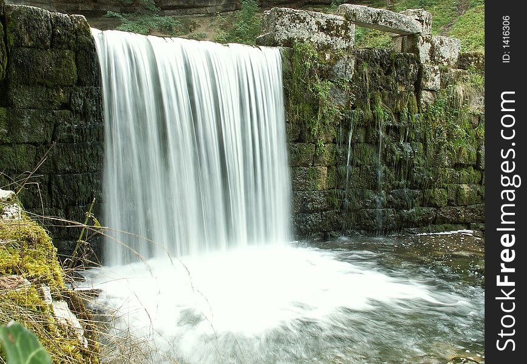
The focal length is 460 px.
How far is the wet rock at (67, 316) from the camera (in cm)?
190.2
